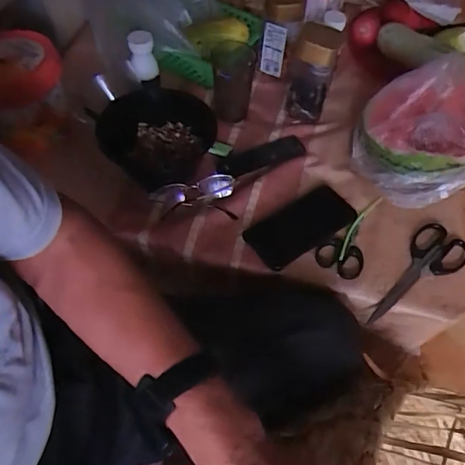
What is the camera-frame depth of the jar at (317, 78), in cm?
72.8
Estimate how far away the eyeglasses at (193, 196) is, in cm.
64.6
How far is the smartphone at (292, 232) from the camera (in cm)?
64.4
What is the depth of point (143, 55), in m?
0.708
